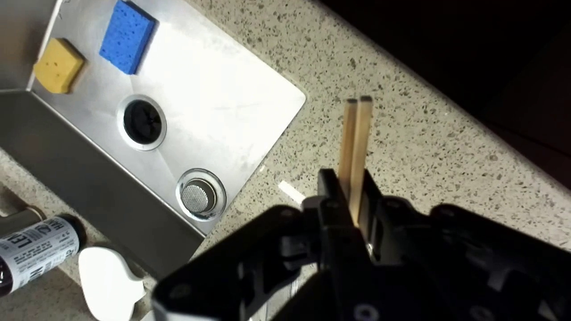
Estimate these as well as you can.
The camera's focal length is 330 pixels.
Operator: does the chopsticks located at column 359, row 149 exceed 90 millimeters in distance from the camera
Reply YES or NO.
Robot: YES
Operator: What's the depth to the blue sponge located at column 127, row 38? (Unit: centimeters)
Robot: about 59.3 centimeters
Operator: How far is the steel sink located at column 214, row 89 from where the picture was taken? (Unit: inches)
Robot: about 23.3 inches
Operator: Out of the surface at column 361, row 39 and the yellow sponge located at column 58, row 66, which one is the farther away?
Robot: the yellow sponge located at column 58, row 66
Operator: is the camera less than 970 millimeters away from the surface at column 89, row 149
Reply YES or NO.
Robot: YES
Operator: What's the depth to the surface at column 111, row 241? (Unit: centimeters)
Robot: about 54.1 centimeters
